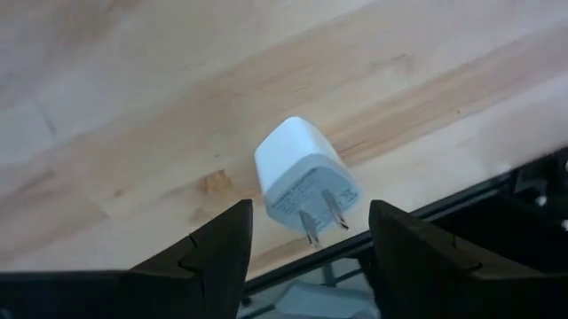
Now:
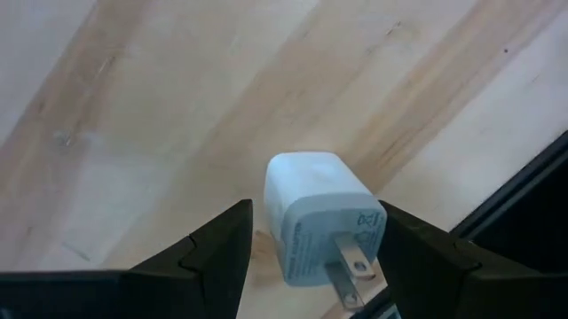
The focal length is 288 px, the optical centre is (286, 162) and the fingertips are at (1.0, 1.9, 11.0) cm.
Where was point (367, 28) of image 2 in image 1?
[381, 48]
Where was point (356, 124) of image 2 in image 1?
[342, 114]
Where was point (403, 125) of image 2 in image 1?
[373, 131]
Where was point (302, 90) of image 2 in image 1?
[314, 69]
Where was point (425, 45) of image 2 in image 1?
[412, 80]
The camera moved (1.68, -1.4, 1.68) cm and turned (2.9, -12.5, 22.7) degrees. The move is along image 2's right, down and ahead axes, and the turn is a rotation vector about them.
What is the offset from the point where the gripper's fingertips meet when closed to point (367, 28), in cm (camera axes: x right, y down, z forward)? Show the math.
Match in image 1: (381, 48)
Lens distortion: small
Corrected for the turn = (381, 48) rotated by (-2.9, 12.5, -22.7) degrees = (398, 14)
Parallax in x = 398 - 367 = 31 px
Pixels from centre = 398 - 286 = 112 px
Depth = (focal length * move right - pixels from centre * move ahead) / parallax = (288 * 1.68 - 112 * 1.68) / 31 = (483.84 - 188.16) / 31 = 295.68 / 31 = 9.5 cm
Right of the camera = (x - centre x) * depth / focal length = (367 - 286) * 9.5 / 288 = 2.7 cm
Down from the camera = (y - centre y) * depth / focal length = (28 - 162) * 9.5 / 288 = -4.4 cm
From the fingertips = (right, down, depth) - fingertips = (2.7, -4.4, 9.5) - (1.0, 1.9, 11.0) = (1.7, -6.3, -1.5) cm
Would closing now pinch that exact spot? no
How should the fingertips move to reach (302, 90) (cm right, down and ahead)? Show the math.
Match in image 1: (314, 69)
Lens distortion: small
Corrected for the turn = (314, 69) rotated by (-2.9, 12.5, -22.7) degrees = (340, 66)
Parallax in x = 340 - 302 = 38 px
Pixels from centre = 340 - 286 = 54 px
Depth = (focal length * move right - pixels from centre * move ahead) / parallax = (288 * 1.68 - 54 * 1.68) / 38 = (483.84 - 90.72) / 38 = 393.12 / 38 = 10.3 cm
Right of the camera = (x - centre x) * depth / focal length = (302 - 286) * 10.3 / 288 = 0.6 cm
Down from the camera = (y - centre y) * depth / focal length = (90 - 162) * 10.3 / 288 = -2.6 cm
From the fingertips = (right, down, depth) - fingertips = (0.6, -2.6, 10.3) - (1.0, 1.9, 11.0) = (-0.4, -4.5, -0.7) cm
Would closing now pinch that exact spot? no
